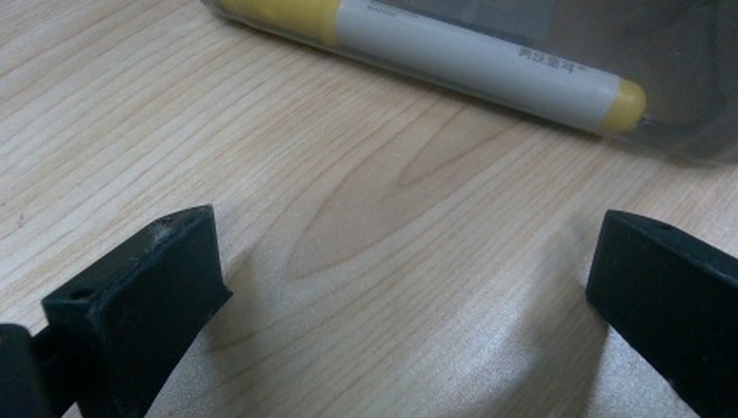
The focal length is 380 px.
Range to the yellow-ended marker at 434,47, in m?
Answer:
0.108
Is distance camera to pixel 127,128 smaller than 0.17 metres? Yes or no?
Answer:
yes
